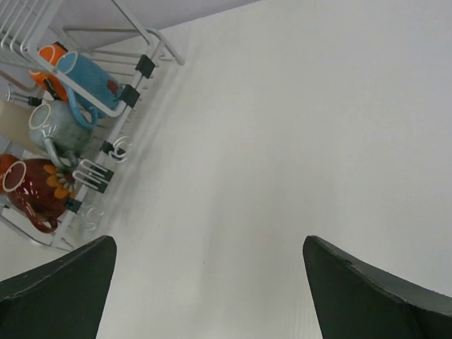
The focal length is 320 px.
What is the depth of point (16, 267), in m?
0.645
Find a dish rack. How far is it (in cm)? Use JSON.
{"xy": [2, 32], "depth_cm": 46.5}
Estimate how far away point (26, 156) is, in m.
0.736
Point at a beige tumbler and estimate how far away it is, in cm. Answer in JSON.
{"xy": [6, 117], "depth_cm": 57.5}
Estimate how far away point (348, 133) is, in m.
0.431
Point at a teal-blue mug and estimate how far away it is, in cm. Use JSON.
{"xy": [80, 68], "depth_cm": 52.6}
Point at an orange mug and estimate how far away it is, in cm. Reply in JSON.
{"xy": [52, 52], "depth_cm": 60.4}
